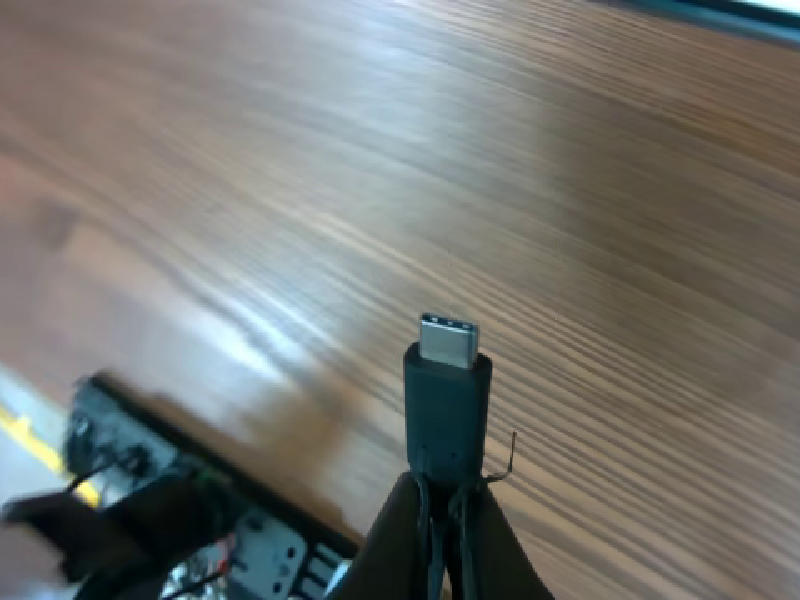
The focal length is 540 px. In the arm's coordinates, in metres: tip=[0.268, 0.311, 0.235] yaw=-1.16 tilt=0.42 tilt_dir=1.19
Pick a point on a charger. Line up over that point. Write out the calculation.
Charger: at (449, 400)
Going straight down, the gripper lands at: (565, 304)
Gap right in the image ≈ 0.005 m, ignoring height (the point only appears left of the landing spot because of the viewpoint)
Gap up in the image ≈ 0.023 m, ignoring height (the point only appears below the landing spot because of the viewpoint)
Image right, in the arm's axes = (cos(yaw), sin(yaw)) = (cos(-1.16), sin(-1.16)) = (0.399, -0.917)
Image up, in the arm's axes = (-sin(yaw), cos(yaw)) = (0.917, 0.399)
Move = gap right × image right + gap up × image up = 0.005 × (0.399, -0.917) + 0.023 × (0.917, 0.399) = (0.023, 0.005) m
Goal = tip + move = (0.268, 0.311) + (0.023, 0.005) = (0.291, 0.316) m
Length of the move = √(0.023² + 0.005²) = 0.024 m
Already lined up (within 0.02 m)? 0.024 ≥ 0.02, so no
